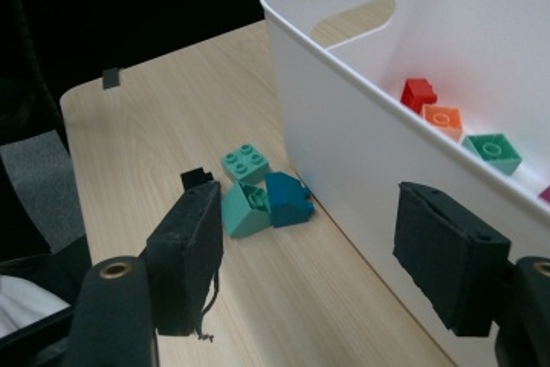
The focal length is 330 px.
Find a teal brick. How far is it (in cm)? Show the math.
Pixel: (246, 165)
Edges: (231, 151), (260, 180)
Span in the image = sqrt((260 - 231)^2 + (180 - 151)^2) = 41 px
Real span: about 3.6 cm
Depth = focal length * real span / span in the image = 330 * 3.6 / 41 = 29.0 cm
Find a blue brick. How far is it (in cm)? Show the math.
Pixel: (289, 194)
Edges: (287, 175), (293, 223)
Span in the image = sqrt((293 - 287)^2 + (223 - 175)^2) = 48 px
Real span: about 3.8 cm
Depth = focal length * real span / span in the image = 330 * 3.8 / 48 = 26.1 cm
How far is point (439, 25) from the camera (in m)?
0.281
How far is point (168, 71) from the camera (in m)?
0.430
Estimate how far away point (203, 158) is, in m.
0.323
